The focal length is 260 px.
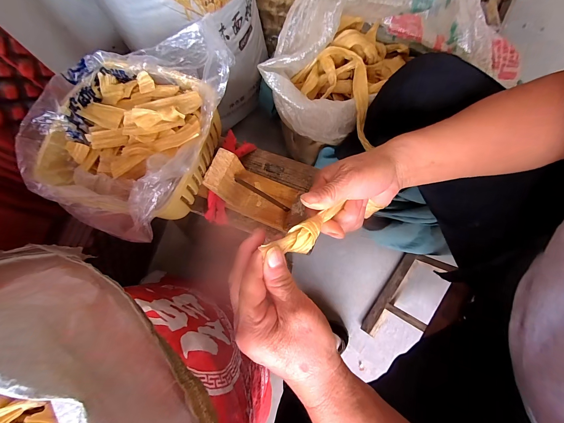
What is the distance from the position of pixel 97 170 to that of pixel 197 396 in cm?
27.5

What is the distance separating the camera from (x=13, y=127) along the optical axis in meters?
0.320

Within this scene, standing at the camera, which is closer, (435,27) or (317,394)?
(317,394)

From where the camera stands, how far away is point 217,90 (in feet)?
0.974

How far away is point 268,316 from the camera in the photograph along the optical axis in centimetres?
19.8

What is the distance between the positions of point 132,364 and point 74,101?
32.4 cm

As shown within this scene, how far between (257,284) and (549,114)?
324 mm

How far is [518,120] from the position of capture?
263 mm

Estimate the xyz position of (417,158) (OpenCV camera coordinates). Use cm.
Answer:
(14.1, -5.5, 27.0)

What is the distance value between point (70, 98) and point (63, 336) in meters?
0.291

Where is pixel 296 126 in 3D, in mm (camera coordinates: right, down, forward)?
(26, -152, 462)

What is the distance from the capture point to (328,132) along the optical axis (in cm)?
47.4

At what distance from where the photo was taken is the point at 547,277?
9.71 inches

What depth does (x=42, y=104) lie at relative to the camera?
0.949ft

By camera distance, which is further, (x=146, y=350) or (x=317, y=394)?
(x=146, y=350)

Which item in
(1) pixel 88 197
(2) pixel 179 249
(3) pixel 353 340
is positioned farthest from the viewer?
(2) pixel 179 249

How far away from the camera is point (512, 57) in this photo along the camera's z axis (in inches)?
16.03

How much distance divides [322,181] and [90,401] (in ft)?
0.745

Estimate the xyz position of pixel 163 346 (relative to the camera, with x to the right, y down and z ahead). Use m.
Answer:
(-0.101, 0.115, 0.220)

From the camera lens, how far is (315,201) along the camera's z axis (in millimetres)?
239

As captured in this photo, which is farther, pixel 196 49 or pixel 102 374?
pixel 196 49

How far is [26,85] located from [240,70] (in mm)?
406

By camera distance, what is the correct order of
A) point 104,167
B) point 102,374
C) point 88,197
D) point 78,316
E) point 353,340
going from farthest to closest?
point 353,340
point 104,167
point 88,197
point 78,316
point 102,374
